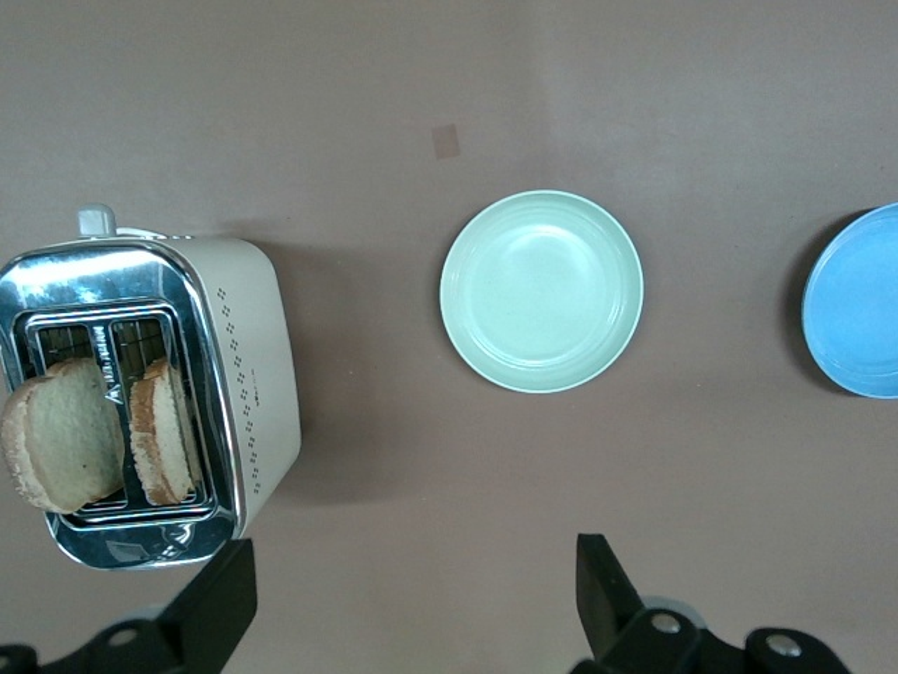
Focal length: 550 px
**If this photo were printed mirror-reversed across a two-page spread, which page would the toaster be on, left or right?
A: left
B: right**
B

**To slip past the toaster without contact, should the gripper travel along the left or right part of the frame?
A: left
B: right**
B

